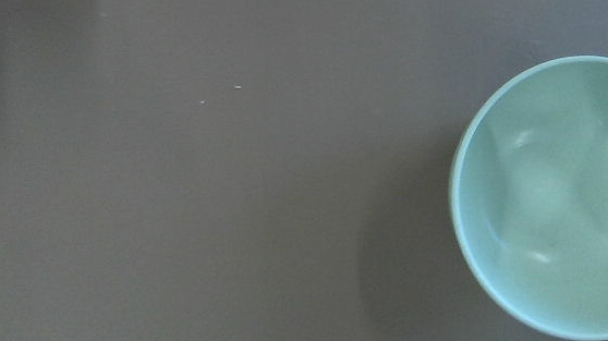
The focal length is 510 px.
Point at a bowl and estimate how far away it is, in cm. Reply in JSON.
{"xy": [559, 178], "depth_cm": 26.7}
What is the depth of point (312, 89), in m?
0.276
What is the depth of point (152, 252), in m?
0.269
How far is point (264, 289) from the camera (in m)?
0.270
